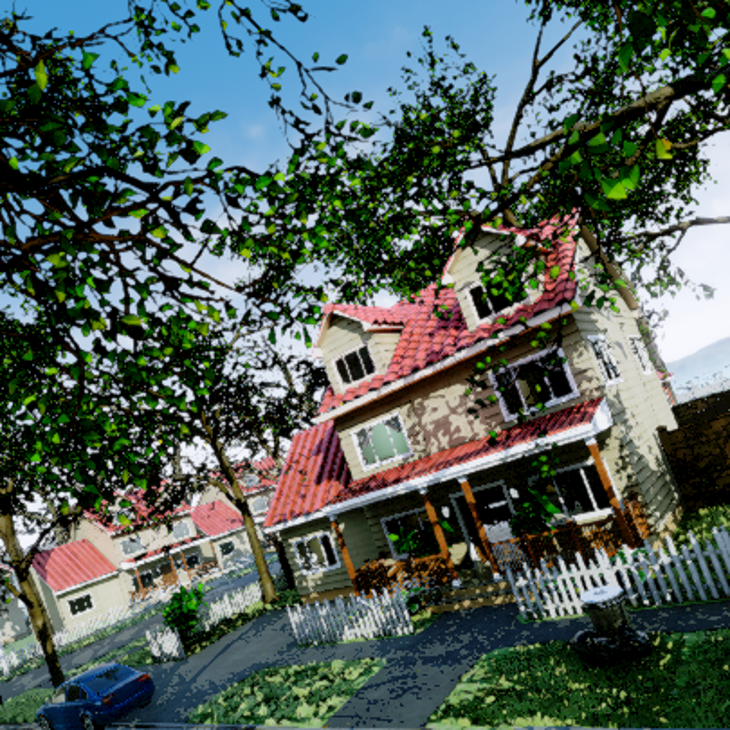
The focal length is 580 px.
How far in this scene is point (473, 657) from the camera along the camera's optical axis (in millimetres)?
10915

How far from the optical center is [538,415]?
612 inches

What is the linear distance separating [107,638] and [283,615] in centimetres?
1810

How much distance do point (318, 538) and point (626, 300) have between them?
543 inches

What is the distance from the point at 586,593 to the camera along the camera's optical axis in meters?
9.75

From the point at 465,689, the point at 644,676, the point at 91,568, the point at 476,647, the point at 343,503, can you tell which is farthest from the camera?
the point at 91,568

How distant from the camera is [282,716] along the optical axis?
11.0 meters

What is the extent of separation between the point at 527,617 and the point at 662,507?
17.7 ft

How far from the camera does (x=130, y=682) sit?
45.2 feet

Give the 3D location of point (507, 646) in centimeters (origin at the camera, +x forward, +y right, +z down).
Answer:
(1093, 276, 553)

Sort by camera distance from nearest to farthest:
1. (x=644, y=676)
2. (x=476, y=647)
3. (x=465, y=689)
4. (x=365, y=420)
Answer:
(x=644, y=676), (x=465, y=689), (x=476, y=647), (x=365, y=420)

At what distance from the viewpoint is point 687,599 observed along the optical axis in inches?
420

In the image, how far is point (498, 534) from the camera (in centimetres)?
2094

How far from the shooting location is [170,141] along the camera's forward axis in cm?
361

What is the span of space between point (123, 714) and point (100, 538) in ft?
114

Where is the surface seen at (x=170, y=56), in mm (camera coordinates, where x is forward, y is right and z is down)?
(7197, -2349, -3589)

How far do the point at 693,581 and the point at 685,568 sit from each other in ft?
3.12

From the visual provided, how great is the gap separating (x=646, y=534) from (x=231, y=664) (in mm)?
11851

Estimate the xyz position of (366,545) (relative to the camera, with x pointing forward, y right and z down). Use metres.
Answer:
(19.67, 0.02, 6.40)

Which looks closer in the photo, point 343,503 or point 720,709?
point 720,709

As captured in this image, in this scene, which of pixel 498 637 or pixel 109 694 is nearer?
pixel 498 637

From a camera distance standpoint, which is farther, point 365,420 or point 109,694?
point 365,420

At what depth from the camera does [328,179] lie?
9240mm
